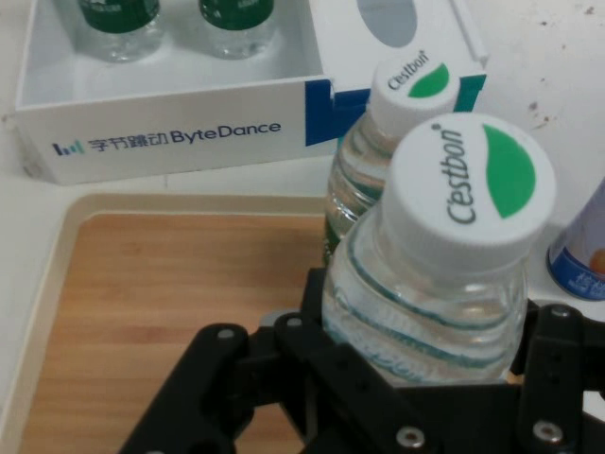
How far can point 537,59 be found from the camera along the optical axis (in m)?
0.48

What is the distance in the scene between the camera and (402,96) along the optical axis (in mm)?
213

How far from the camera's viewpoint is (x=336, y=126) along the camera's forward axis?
0.41 meters

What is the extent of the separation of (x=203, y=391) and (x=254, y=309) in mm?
248

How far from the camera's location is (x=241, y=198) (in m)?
0.40

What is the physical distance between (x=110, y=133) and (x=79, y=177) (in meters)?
0.05

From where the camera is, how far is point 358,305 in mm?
143

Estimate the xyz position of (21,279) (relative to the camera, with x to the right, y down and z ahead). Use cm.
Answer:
(-18.2, 3.5, 37.4)

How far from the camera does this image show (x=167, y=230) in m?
0.39

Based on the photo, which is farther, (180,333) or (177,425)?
(180,333)

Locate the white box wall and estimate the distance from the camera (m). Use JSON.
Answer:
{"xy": [171, 138], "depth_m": 0.394}

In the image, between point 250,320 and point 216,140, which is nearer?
point 250,320

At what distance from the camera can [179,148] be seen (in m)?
0.40

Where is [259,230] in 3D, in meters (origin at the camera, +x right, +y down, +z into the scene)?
(-0.030, 0.003, 0.393)

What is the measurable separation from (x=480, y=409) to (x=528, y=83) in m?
0.42

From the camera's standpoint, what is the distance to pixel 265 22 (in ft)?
1.50

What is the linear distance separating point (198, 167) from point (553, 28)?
333mm

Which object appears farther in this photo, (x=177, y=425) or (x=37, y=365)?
(x=37, y=365)
